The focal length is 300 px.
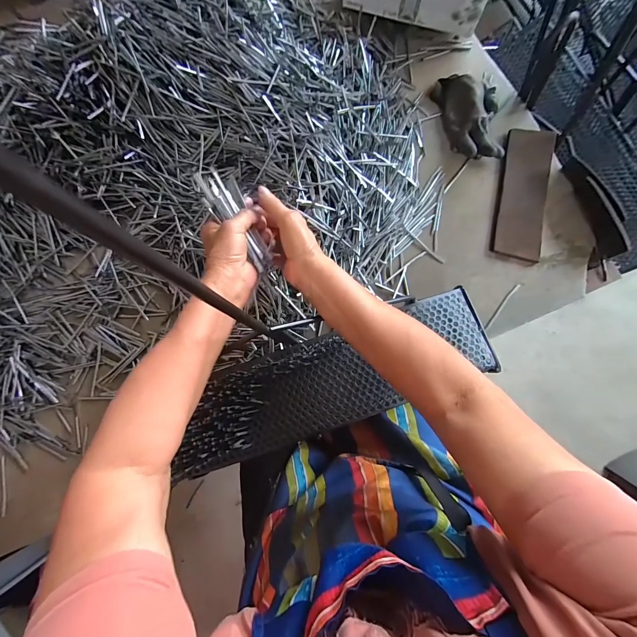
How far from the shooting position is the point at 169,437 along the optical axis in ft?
0.947

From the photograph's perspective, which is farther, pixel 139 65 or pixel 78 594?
pixel 139 65

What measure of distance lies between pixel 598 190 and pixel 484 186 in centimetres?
17.9

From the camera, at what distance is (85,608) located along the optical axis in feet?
0.607

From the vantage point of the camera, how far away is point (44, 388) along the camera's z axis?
0.582 metres

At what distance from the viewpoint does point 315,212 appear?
53.9 cm

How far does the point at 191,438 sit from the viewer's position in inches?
17.11

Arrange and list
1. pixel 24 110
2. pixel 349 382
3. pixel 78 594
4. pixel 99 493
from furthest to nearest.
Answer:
pixel 24 110
pixel 349 382
pixel 99 493
pixel 78 594

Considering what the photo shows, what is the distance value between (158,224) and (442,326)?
56.8cm

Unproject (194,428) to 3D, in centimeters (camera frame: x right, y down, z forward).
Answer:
(-18.1, 16.0, 43.8)

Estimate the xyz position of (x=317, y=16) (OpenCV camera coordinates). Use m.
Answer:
(-0.002, -0.623, 0.622)

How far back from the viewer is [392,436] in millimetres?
514

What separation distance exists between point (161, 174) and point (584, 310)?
151.9cm

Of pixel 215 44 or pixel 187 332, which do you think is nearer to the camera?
pixel 187 332

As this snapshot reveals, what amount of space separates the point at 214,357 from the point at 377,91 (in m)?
0.586

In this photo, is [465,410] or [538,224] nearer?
[465,410]

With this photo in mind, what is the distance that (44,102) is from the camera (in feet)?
1.754

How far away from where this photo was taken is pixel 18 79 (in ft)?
1.740

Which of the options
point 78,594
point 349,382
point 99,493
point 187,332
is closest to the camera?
point 78,594

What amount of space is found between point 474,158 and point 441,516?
0.613 m

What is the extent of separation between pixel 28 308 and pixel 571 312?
172.9cm

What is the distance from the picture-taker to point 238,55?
0.537m

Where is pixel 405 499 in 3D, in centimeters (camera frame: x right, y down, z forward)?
(11.4, 23.6, 39.4)
